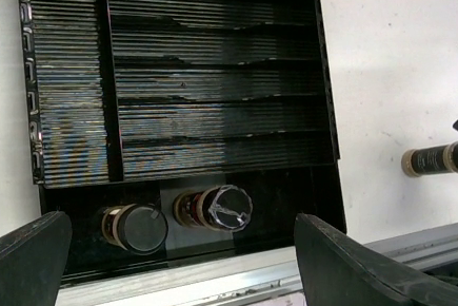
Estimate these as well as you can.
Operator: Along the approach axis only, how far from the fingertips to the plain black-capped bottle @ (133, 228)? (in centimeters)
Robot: approx. 9.3 cm
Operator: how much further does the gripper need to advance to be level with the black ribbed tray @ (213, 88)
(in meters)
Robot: approx. 0.296 m
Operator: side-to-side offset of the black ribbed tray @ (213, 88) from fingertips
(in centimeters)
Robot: right: 2.4 cm
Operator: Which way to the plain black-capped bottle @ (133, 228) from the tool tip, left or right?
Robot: left
